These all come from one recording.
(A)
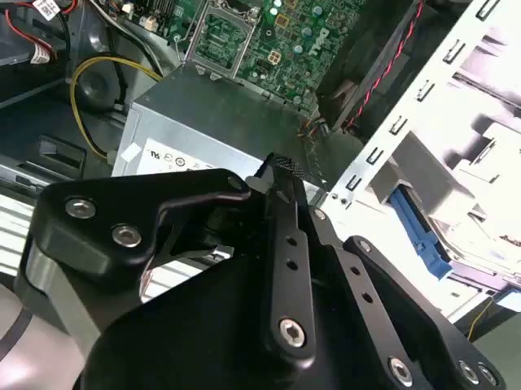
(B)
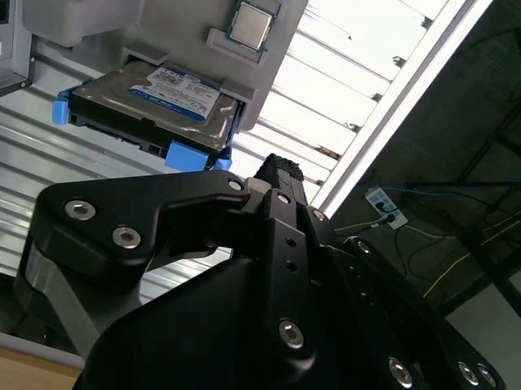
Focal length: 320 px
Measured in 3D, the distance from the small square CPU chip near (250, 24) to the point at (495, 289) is 1812 millimetres.
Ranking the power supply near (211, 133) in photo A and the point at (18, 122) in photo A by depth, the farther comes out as the point at (18, 122) in photo A.
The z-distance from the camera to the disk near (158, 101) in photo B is 239 millimetres.
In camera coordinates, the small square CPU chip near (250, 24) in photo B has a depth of 297 millimetres.
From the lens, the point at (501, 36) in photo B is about 1041 millimetres away.
